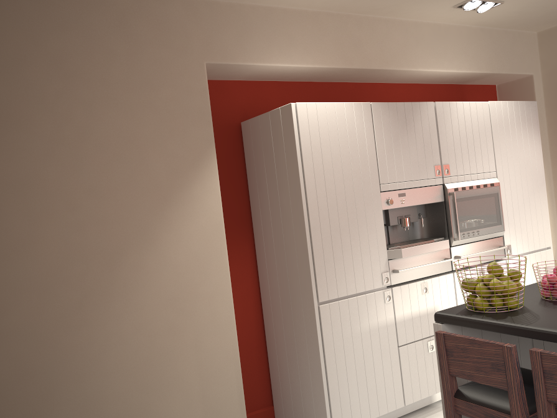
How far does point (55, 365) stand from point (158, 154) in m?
1.31

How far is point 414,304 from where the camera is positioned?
3.93 m

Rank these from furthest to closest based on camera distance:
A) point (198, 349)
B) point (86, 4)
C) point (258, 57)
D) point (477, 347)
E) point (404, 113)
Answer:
point (404, 113) > point (258, 57) > point (198, 349) > point (86, 4) > point (477, 347)

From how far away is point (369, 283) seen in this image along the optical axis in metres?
3.73

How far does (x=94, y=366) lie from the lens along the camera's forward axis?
122 inches

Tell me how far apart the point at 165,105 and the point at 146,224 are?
73cm

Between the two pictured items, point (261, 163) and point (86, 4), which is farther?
point (261, 163)

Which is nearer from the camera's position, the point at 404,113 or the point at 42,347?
the point at 42,347

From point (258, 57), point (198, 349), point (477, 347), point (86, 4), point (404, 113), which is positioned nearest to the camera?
point (477, 347)

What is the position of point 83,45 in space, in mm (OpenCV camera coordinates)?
(-1102, -923, 3140)

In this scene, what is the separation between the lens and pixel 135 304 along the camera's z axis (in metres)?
3.23

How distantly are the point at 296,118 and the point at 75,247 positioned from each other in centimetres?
153

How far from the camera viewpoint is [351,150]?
3.70 meters

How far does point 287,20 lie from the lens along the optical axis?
3850 mm

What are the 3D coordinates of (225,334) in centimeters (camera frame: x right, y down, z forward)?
(-33, 79, 351)

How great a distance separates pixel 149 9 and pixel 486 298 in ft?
8.29

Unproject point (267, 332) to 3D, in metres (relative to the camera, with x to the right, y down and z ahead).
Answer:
(-0.08, 0.91, 4.09)

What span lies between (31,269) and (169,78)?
136 cm

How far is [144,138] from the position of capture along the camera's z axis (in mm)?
3295

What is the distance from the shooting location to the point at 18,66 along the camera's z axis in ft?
9.73

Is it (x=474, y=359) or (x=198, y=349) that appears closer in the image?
(x=474, y=359)

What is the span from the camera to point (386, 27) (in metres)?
4.32

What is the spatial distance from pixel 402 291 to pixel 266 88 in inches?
72.1
